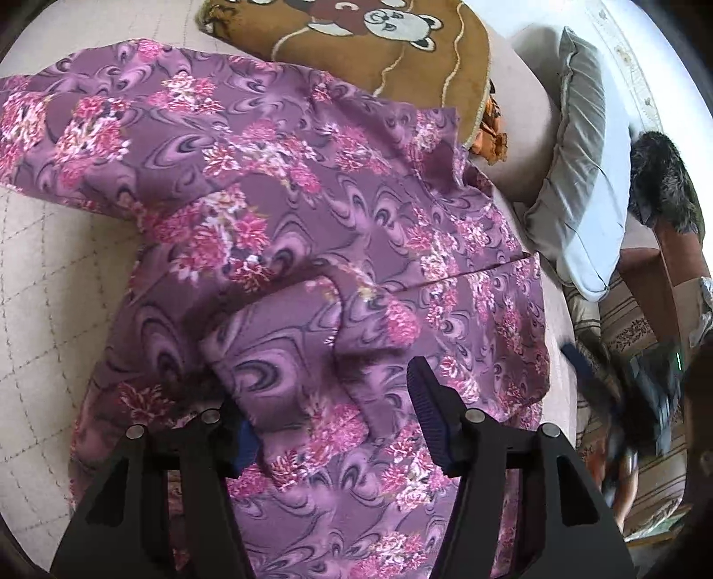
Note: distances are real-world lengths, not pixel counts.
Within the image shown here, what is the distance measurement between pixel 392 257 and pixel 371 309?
0.074 meters

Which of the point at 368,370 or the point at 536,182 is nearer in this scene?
the point at 368,370

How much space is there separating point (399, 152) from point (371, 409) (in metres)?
0.198

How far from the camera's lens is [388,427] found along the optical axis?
0.132 m

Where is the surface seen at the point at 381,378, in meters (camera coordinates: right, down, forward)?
(0.017, 0.041, 0.127)

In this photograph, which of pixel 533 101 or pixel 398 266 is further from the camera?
pixel 533 101

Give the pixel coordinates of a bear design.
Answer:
[387,26]

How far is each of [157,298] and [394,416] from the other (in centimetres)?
12.7

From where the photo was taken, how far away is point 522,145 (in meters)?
0.313

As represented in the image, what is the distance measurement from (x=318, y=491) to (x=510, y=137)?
1.537 feet

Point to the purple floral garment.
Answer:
[312,214]

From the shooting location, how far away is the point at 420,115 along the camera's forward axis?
195mm

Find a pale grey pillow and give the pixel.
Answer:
(584, 178)

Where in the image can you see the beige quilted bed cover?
[40,285]

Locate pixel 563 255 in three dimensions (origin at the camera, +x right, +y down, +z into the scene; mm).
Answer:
(328, -59, 315)

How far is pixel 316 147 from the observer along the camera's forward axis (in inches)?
6.64

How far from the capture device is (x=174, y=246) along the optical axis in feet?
0.316

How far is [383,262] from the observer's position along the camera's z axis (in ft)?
0.574

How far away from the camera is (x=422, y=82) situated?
0.671 feet

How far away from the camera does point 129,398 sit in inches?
2.93

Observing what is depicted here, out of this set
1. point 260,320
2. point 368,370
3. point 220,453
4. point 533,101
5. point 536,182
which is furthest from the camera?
point 536,182

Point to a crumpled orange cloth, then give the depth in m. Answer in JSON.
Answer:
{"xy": [490, 133], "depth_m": 0.291}
